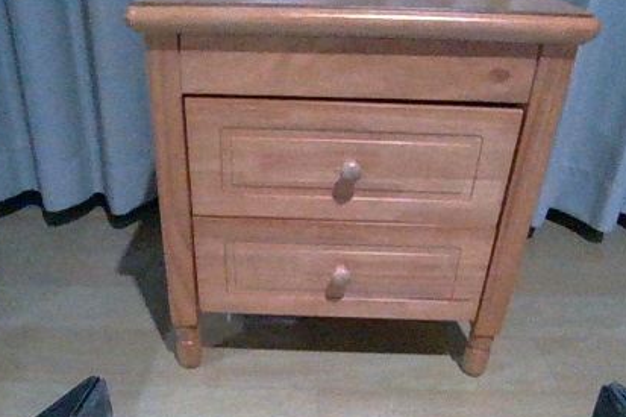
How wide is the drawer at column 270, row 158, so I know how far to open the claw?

13.3cm

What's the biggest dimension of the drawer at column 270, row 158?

36.0cm

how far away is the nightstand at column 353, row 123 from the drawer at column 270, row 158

10.0cm

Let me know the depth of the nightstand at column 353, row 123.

65.8cm

